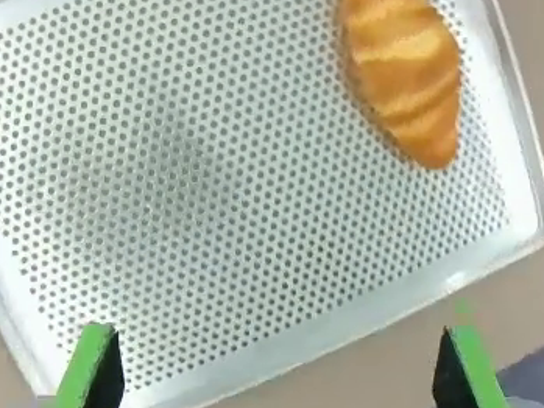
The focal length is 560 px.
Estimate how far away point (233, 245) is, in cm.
37.0
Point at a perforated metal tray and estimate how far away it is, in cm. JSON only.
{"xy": [170, 164], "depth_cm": 35.6}
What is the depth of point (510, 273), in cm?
42.0
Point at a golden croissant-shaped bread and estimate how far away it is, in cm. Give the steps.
Location: (402, 81)
Endpoints: (352, 73), (458, 51)
Size in the image = √((458 − 352)² + (73 − 51)²) = 108 px
Actual size ≈ 7.0 cm
Depth = focal length × actual size ÷ size in the image = 560 × 7.0 ÷ 108 = 36.3 cm
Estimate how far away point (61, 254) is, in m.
0.347
